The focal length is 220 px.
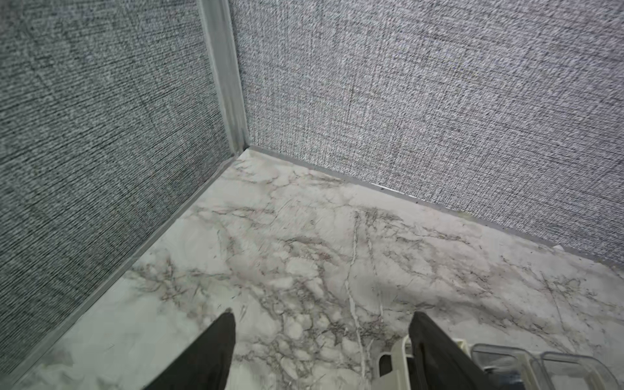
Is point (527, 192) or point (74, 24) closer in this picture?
point (74, 24)

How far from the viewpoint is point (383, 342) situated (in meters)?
0.324

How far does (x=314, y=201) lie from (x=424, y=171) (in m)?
0.267

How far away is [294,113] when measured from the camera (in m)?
0.538

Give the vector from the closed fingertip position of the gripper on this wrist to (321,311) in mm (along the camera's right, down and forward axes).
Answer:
(3, 115, 247)

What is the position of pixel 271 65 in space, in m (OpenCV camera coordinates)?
(-0.106, -0.279, 0.485)

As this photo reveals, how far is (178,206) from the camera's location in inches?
19.78

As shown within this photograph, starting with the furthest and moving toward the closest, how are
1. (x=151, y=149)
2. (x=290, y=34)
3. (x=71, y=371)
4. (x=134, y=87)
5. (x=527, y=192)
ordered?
(x=527, y=192)
(x=290, y=34)
(x=151, y=149)
(x=134, y=87)
(x=71, y=371)

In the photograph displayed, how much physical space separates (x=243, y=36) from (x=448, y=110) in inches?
17.67

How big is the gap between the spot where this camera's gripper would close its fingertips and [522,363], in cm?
27.1

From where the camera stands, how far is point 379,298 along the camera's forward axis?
1.195 feet

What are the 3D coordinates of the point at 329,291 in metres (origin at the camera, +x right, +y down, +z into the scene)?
(0.017, 0.145, 0.363)

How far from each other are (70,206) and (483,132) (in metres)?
0.707

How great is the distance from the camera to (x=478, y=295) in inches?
15.12

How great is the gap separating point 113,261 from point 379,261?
0.485 meters

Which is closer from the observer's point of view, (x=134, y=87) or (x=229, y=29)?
(x=134, y=87)

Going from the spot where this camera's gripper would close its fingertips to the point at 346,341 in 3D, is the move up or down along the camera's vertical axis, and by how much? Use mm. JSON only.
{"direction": "down", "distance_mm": 145}

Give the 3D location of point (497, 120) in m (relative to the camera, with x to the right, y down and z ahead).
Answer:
(0.333, -0.137, 0.408)

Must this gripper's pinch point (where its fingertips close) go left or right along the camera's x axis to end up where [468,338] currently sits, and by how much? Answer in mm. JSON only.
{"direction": "right", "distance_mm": 231}

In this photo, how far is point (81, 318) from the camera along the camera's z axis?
30.3cm

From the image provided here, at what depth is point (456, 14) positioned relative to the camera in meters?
0.340

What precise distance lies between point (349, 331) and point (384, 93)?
1.353 ft

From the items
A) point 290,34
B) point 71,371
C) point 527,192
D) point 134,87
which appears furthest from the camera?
point 527,192

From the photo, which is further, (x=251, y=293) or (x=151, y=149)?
(x=151, y=149)

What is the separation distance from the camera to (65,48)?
0.899ft

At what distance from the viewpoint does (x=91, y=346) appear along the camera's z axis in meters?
0.285

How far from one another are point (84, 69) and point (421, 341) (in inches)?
18.44
